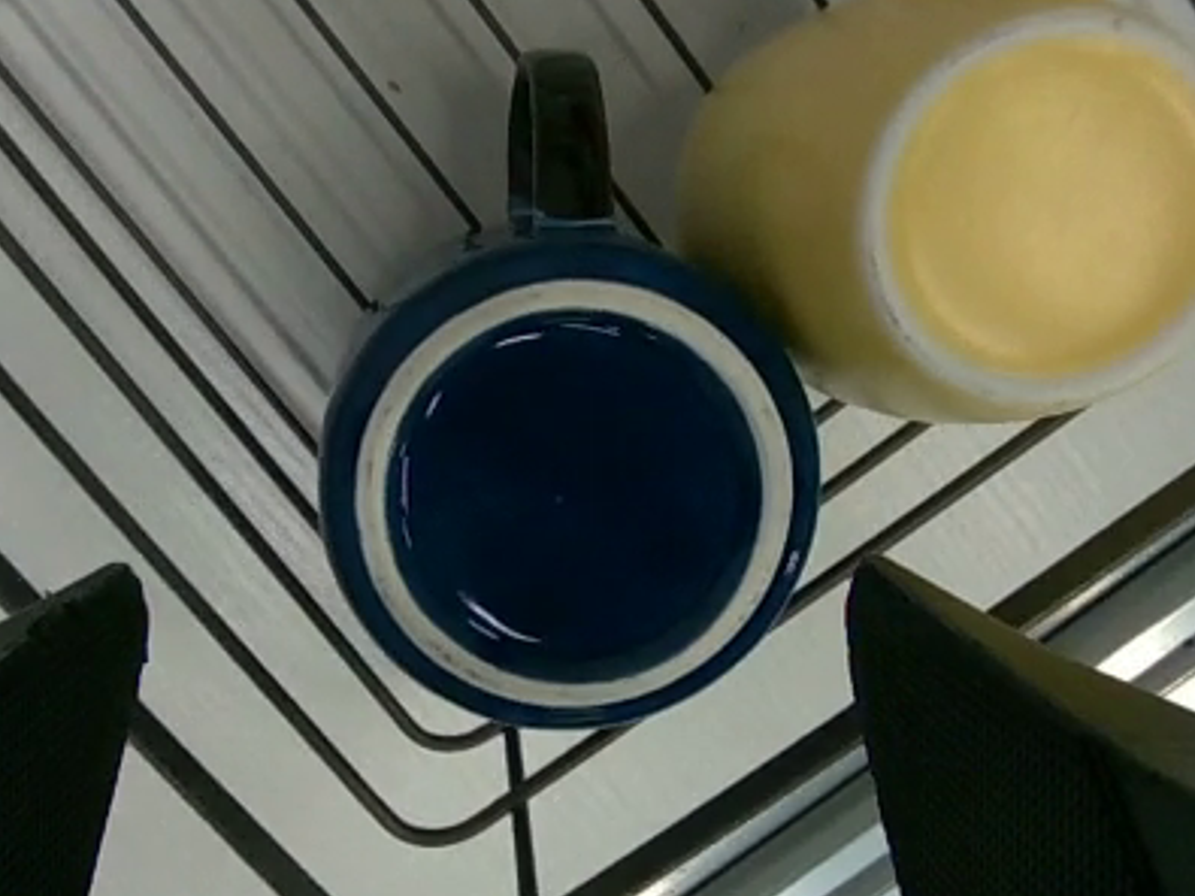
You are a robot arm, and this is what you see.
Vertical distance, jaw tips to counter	14.8cm
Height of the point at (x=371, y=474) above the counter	10.9cm
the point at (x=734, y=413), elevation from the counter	10.7cm
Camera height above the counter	29.0cm
